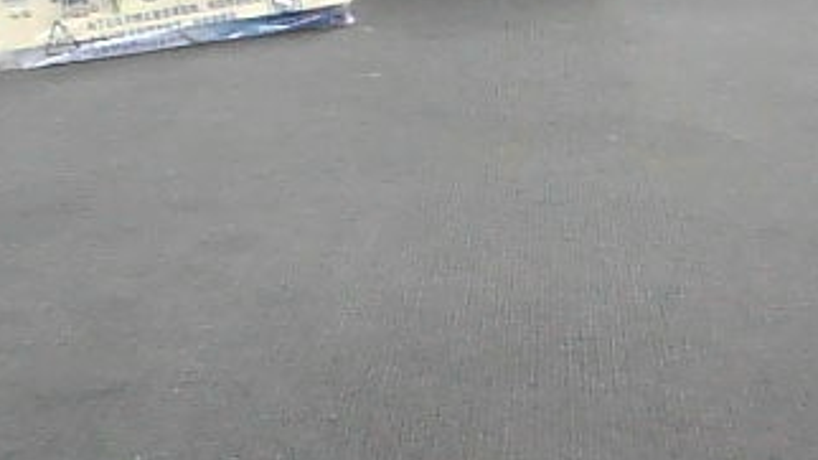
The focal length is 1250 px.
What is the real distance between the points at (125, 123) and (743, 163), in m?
0.32
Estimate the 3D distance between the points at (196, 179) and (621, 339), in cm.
24.4
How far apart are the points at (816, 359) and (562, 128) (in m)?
0.28
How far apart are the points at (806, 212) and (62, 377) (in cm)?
30.2
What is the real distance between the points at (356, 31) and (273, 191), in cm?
31.4
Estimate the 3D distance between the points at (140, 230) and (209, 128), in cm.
14.5
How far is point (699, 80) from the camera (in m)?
0.72
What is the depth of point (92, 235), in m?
0.51
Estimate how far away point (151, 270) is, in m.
0.47
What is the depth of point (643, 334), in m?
0.42
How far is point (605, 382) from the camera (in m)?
0.39
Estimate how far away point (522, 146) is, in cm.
61.6
